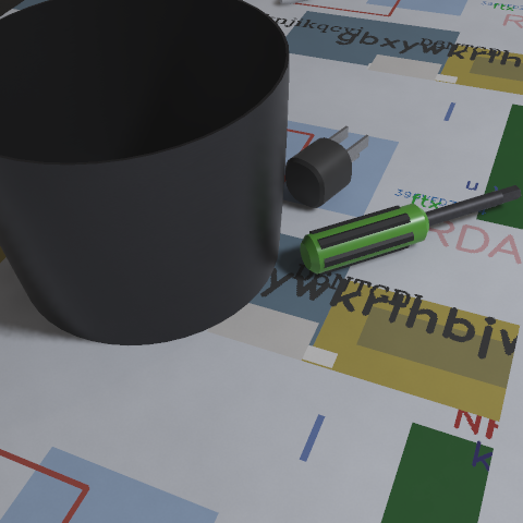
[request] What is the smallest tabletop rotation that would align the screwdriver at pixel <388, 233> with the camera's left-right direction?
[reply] 21°.
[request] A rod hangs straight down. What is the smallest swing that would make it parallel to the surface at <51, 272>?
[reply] 4°.
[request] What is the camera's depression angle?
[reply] 44°.
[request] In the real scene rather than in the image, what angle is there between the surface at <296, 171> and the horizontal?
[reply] 90°.
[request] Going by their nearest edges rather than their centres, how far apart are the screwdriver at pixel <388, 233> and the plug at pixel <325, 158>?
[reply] 1 in.
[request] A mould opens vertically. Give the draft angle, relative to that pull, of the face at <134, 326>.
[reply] 5°.
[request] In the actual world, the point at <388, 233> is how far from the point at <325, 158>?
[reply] 2 in.
